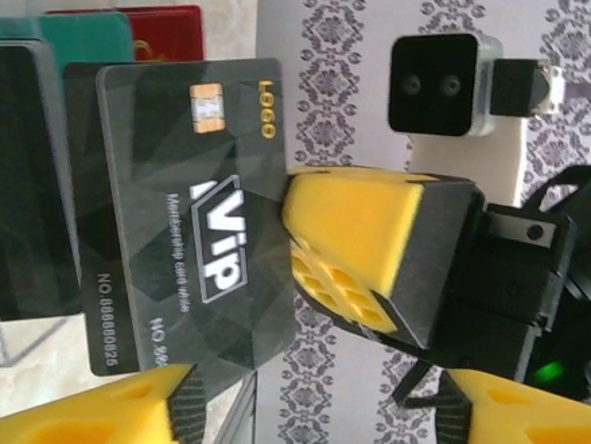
The range from the camera to pixel (294, 66) is 620 millimetres.
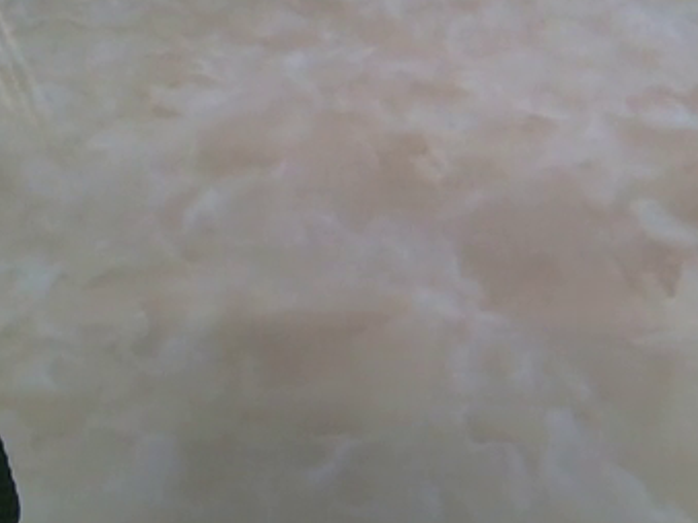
The range from the camera to pixel (478, 495) is 214 millimetres.
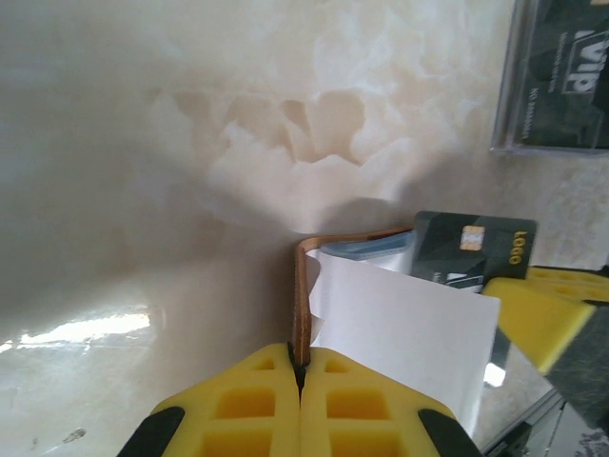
The range from the camera to pixel (134, 207) is 102 millimetres.
